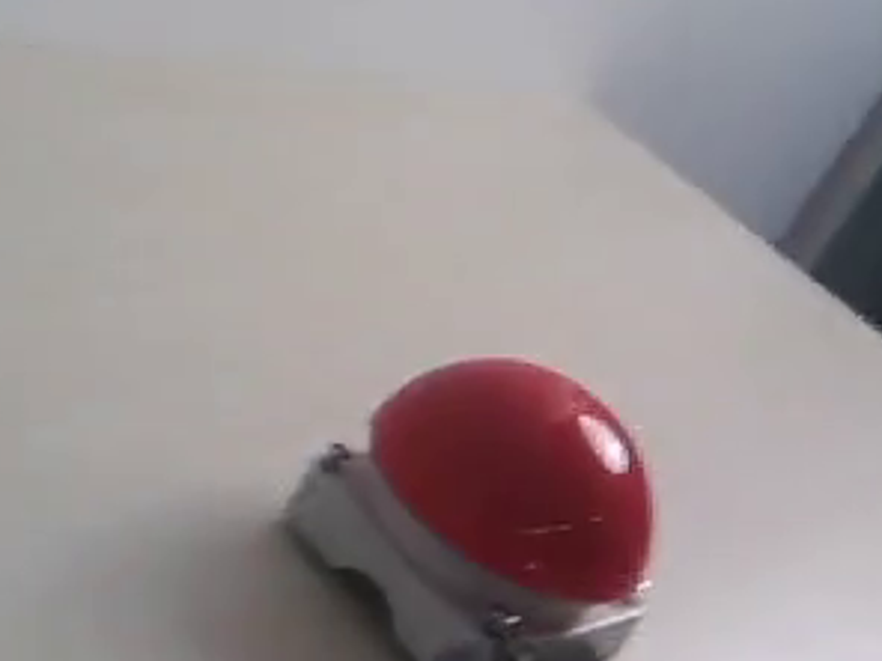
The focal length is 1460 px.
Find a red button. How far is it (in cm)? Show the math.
Location: (505, 454)
Edges: (411, 382), (644, 568)
Size in pixels = √((644 - 411)² + (568 - 382)²) = 298 px
Real size ≈ 8.4 cm
Distance from the camera = focal length × real size / size in pixels = 1460 × 8.4 / 298 = 41.2 cm
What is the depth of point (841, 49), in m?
1.21
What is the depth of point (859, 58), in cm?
124.7
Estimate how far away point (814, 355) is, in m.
0.78
